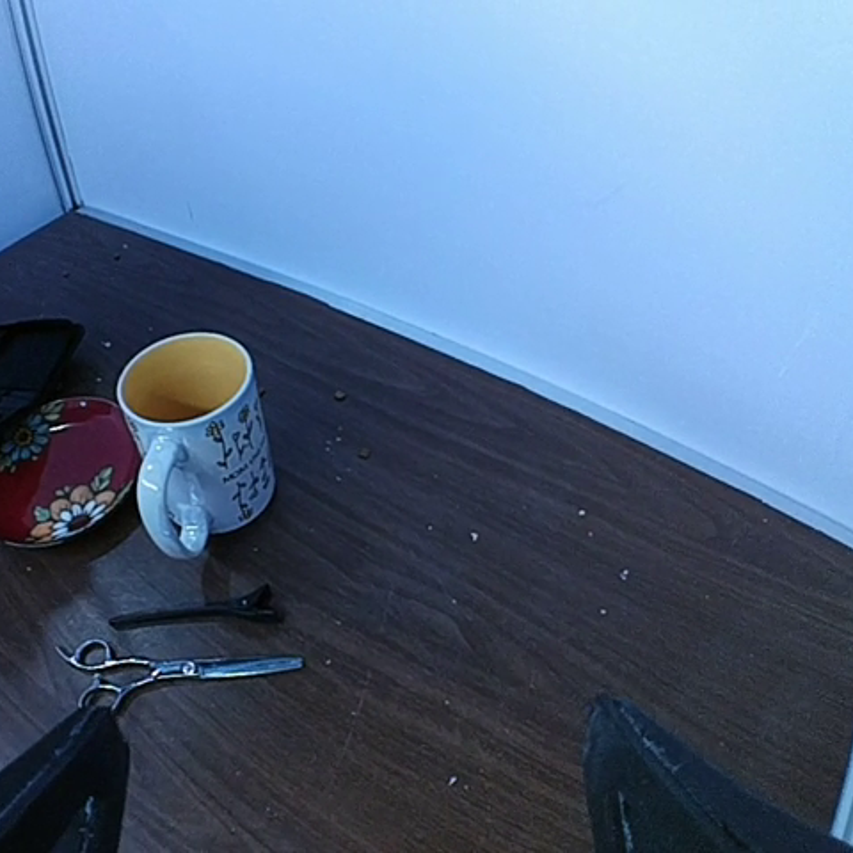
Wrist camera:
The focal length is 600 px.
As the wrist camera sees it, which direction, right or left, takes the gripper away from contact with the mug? Right.
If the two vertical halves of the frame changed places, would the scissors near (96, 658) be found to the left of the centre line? No.
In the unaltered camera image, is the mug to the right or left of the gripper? Left.
